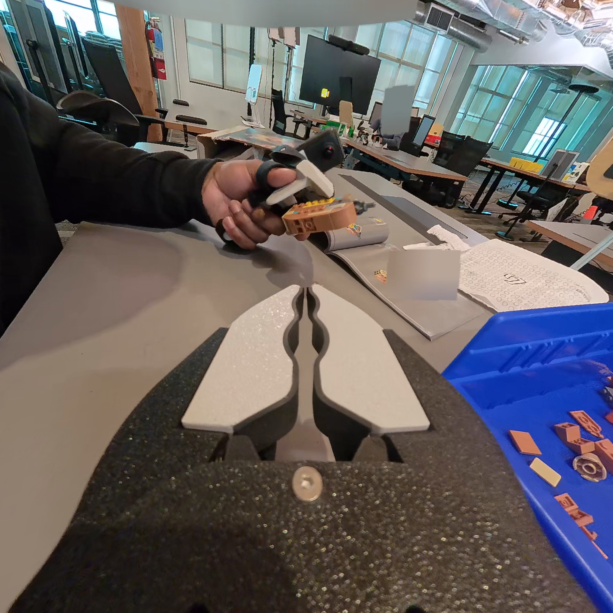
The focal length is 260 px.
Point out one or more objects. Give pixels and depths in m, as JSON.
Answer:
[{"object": "table", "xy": [132, 282], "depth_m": 0.261}, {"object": "blue bin", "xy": [530, 358], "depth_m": 0.183}]

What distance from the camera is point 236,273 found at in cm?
30.6

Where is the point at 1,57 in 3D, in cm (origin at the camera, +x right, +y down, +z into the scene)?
(-300.6, -245.2, 253.4)

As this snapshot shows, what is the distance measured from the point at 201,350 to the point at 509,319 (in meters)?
0.162

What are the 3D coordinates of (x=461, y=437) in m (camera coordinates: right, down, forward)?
(0.037, 0.031, 0.062)

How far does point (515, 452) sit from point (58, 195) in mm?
484

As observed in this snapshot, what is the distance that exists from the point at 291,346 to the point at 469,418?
6.2cm

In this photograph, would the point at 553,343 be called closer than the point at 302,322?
Yes

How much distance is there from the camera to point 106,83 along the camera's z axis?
161.8cm

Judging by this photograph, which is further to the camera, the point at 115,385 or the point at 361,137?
the point at 361,137

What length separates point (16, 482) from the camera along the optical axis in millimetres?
130

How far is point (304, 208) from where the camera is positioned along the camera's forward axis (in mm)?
244

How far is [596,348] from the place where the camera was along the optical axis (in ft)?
0.709

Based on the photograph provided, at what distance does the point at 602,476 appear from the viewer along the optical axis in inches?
7.00

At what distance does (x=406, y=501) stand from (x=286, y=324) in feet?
0.208

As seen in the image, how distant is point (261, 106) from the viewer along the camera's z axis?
4709mm

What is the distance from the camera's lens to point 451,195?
8.904ft

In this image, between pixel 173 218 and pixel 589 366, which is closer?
pixel 589 366
